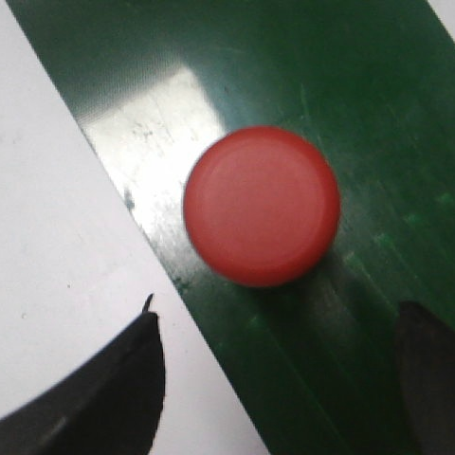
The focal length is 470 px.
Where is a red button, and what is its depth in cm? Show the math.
Pixel: (263, 196)
Endpoints: (226, 277), (297, 135)
Apparent size = sqrt((297 - 226)^2 + (277 - 135)^2) = 159 px
True size: about 3.5 cm
Distance = focal length * true size / apparent size = 470 * 3.5 / 159 = 10.3 cm
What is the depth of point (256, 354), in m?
0.179
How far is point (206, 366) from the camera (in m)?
0.249
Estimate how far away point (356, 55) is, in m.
0.191
